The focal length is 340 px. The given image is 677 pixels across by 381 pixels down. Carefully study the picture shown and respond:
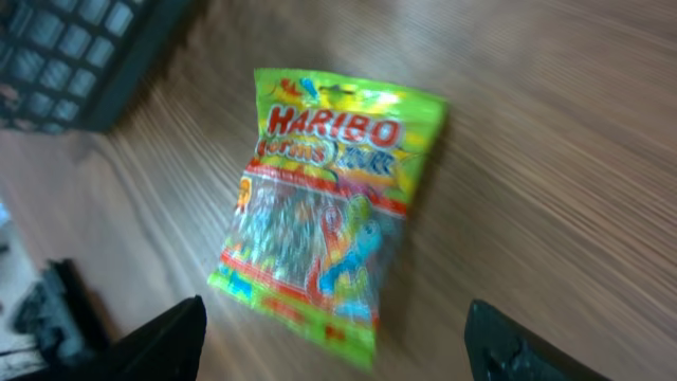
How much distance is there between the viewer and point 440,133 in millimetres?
229

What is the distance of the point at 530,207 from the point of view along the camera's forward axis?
0.20 meters

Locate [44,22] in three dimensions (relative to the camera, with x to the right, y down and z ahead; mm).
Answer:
(-229, -132, 269)

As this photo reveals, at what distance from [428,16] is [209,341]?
0.31m

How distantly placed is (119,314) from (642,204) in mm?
430

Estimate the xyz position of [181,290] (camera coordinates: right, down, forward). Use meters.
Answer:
(-0.140, 0.092, 0.310)

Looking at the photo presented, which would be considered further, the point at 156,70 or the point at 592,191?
the point at 156,70

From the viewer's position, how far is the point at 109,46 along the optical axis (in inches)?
12.39

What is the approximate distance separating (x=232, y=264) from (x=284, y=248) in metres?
0.05

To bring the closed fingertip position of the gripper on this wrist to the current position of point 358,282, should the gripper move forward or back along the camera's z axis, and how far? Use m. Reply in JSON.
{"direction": "forward", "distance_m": 0.119}

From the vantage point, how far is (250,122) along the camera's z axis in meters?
0.30

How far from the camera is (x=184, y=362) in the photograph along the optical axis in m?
0.08

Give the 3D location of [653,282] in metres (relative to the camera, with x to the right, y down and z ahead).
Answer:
(0.164, 0.048, 0.175)

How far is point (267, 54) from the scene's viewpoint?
0.976 feet

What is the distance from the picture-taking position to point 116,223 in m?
0.36

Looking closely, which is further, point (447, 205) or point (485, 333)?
point (447, 205)

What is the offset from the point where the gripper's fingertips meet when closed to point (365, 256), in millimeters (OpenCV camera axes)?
(19, 7, 119)

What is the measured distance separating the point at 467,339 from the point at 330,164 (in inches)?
5.86

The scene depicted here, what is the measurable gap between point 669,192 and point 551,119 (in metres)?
0.07

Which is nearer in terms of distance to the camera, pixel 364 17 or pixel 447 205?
pixel 447 205

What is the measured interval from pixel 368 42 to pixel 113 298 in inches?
13.72

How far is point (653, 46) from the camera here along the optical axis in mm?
186

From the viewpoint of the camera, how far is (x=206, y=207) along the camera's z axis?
308 mm

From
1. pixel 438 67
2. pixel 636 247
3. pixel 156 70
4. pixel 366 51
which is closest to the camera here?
pixel 636 247

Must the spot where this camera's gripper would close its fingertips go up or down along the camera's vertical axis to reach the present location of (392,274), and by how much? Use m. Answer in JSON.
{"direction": "down", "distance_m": 0.023}

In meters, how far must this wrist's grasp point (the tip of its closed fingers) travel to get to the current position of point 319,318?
0.14

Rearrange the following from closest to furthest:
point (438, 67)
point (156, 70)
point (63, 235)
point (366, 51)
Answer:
point (438, 67)
point (366, 51)
point (156, 70)
point (63, 235)
